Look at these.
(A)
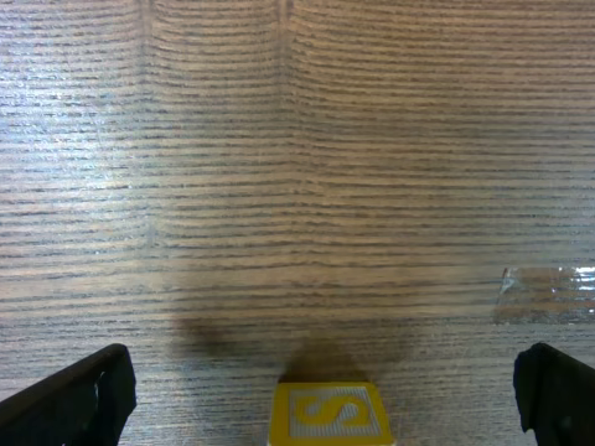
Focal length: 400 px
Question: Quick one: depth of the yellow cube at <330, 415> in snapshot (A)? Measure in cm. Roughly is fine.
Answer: about 10 cm

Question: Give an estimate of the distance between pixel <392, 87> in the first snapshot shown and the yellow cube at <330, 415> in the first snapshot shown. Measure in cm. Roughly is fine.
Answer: about 9 cm

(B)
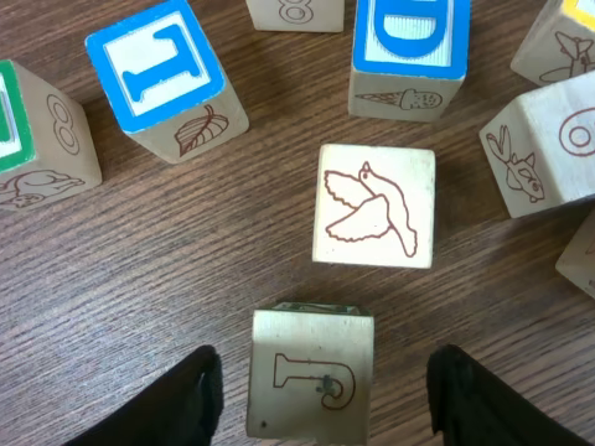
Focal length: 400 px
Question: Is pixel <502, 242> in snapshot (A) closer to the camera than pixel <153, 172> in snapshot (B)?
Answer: yes

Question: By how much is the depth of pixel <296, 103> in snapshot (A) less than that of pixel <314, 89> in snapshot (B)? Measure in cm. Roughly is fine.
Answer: 2 cm

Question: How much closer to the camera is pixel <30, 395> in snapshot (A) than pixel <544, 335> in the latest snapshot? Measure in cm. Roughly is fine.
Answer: 5 cm

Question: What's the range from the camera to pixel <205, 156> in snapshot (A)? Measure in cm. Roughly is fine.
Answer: about 11 cm

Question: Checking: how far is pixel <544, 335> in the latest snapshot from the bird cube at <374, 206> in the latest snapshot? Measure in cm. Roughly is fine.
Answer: about 7 cm

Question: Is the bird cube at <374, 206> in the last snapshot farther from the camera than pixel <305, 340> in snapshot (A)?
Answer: no

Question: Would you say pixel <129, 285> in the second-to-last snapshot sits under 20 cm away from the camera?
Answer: yes

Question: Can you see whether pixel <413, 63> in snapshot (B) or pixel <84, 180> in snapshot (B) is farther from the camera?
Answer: pixel <84, 180> in snapshot (B)

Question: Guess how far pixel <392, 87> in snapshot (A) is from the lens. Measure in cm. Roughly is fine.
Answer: about 11 cm

